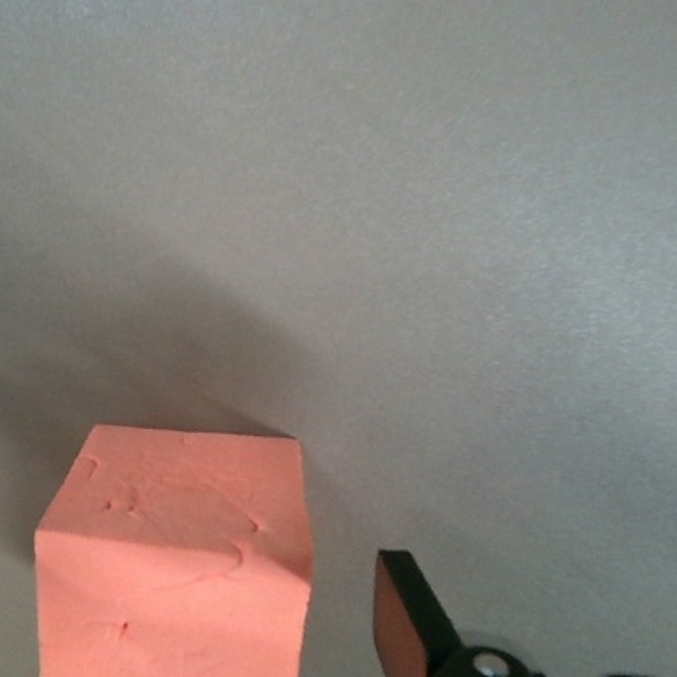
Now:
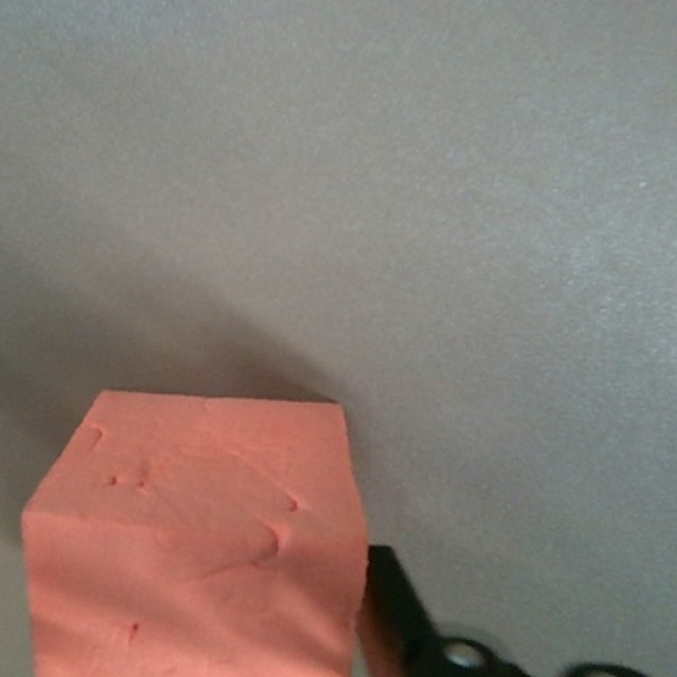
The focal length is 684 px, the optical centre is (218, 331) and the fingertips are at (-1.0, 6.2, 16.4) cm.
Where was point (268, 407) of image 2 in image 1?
[236, 441]
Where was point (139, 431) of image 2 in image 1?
[128, 462]
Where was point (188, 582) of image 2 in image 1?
[168, 590]
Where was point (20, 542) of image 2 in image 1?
[25, 551]
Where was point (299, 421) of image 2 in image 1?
[262, 454]
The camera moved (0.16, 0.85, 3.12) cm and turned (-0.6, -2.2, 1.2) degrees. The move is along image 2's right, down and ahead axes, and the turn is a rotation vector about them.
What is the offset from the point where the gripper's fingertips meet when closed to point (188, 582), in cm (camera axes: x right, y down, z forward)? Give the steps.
Match in image 1: (168, 590)
Lens distortion: small, but the point shifts too little to triangulate reliably
Depth by eye ≈ 11.4 cm
Right of the camera = (x − centre x) × depth ÷ focal length = (188 − 218) × 11.4 ÷ 684 = -0.5 cm
Down from the camera = (y − centre y) × depth ÷ focal length = (582 − 331) × 11.4 ÷ 684 = 4.2 cm
From the fingertips = (right, down, depth) − fingertips = (-0.5, 4.2, 11.4) − (-1.0, 6.2, 16.4) = (0.5, -2.0, -5.0) cm
Between the fingers? no
